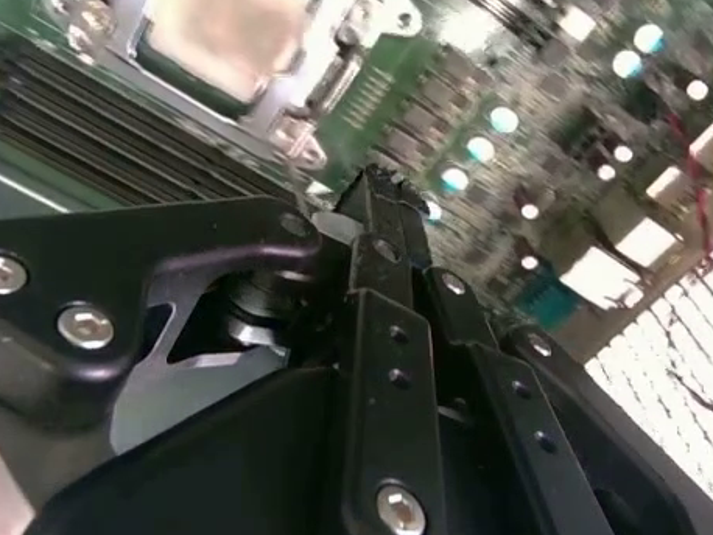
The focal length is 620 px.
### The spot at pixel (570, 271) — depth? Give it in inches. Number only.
8.3

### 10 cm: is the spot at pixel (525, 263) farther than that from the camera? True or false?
True

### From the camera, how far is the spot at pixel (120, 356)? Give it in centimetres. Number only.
6.8

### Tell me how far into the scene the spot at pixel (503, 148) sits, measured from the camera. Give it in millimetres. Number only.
216

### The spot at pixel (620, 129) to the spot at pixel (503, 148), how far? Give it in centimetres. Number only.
3.9

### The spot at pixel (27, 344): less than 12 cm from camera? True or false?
True

